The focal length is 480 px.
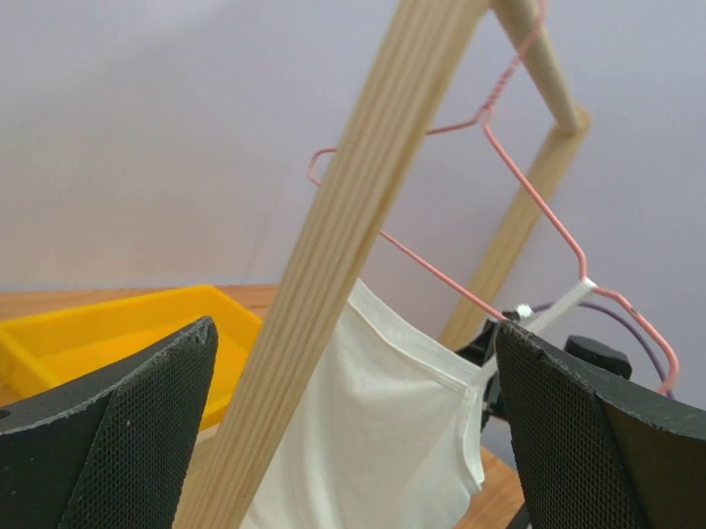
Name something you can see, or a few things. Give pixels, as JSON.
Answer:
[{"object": "hanger", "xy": [537, 196]}]

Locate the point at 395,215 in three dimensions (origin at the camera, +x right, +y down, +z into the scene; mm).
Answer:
(93, -107, 1051)

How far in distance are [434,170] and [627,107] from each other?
0.36m

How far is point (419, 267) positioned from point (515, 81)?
40.4 cm

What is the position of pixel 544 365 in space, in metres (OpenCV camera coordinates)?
(0.044, 0.023, 0.109)

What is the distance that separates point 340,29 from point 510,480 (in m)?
0.91

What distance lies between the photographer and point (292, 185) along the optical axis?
1081 millimetres

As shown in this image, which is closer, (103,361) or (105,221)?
(103,361)

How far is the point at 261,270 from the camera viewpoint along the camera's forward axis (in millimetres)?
1141

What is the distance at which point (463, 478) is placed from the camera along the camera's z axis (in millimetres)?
356

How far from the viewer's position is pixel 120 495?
8.9 centimetres

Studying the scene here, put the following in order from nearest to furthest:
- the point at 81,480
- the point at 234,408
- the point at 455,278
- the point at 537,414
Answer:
1. the point at 81,480
2. the point at 537,414
3. the point at 234,408
4. the point at 455,278

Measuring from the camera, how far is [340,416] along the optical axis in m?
0.43

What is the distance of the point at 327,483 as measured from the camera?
44.0 cm

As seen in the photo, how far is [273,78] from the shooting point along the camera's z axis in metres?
0.90

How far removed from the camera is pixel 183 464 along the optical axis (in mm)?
120

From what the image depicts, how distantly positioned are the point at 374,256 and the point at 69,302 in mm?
604

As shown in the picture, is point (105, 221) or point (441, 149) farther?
point (441, 149)
